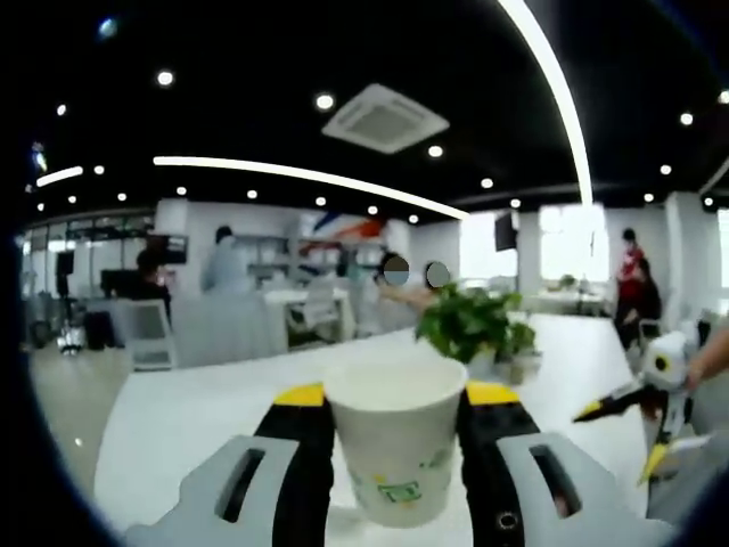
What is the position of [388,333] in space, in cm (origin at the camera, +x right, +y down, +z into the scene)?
(-0.5, 28.9, 130.5)

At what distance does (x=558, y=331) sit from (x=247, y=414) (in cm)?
151.8

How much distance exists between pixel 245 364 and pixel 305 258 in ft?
14.896

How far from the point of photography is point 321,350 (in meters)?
1.012

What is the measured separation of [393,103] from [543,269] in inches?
183.88

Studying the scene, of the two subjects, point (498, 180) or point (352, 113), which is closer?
point (352, 113)

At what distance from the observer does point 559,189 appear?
11.885 ft

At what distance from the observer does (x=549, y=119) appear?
193.9 centimetres

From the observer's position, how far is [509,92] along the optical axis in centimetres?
167.1

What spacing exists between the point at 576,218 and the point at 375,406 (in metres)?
5.827

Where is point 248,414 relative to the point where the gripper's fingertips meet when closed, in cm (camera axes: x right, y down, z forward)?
(-35.3, 28.7, 34.2)

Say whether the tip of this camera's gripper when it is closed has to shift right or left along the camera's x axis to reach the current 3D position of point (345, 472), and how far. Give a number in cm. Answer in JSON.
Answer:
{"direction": "left", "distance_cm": 7.7}

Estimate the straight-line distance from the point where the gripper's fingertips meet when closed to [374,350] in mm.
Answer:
950

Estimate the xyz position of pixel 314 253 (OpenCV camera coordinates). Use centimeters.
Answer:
(-167.1, -59.4, 521.0)

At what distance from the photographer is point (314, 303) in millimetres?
2722

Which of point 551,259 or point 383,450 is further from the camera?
point 551,259

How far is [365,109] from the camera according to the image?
1.735m

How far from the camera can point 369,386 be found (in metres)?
0.090

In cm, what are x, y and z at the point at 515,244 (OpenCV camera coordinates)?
(106.2, -30.3, 184.9)

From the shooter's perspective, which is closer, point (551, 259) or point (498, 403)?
point (498, 403)

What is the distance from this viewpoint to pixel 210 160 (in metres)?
2.210

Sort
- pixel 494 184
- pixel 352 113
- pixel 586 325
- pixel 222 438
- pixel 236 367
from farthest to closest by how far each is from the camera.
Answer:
1. pixel 494 184
2. pixel 352 113
3. pixel 586 325
4. pixel 236 367
5. pixel 222 438

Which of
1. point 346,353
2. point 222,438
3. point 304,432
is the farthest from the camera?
point 346,353

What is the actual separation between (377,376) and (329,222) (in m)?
5.784

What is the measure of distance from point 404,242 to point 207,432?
6.688m

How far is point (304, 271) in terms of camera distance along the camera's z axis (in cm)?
501.1

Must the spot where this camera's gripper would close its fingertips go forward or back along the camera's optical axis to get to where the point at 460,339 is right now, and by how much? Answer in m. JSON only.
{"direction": "forward", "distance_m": 0.520}
